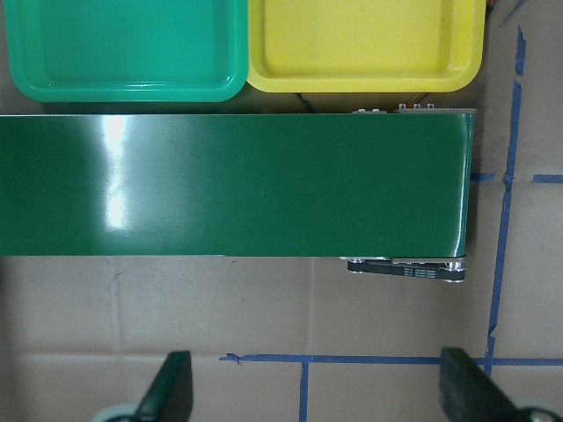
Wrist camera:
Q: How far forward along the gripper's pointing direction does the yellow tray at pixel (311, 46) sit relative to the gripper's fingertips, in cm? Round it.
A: 32 cm.
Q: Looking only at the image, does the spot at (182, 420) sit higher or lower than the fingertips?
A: Lower.
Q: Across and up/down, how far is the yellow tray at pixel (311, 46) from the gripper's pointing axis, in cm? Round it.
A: 2 cm to the right, 22 cm up.
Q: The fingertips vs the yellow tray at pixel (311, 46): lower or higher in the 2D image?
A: Lower.
